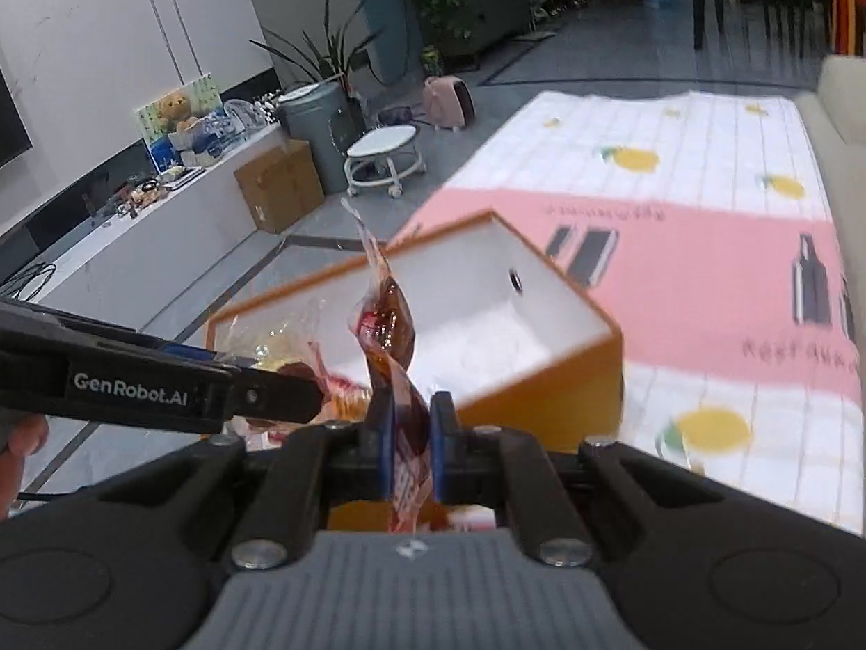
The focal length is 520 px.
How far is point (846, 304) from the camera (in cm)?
39.5
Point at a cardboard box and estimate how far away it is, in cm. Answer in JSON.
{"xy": [280, 186], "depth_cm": 179.2}
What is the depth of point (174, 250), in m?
1.622
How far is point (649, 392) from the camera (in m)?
0.406
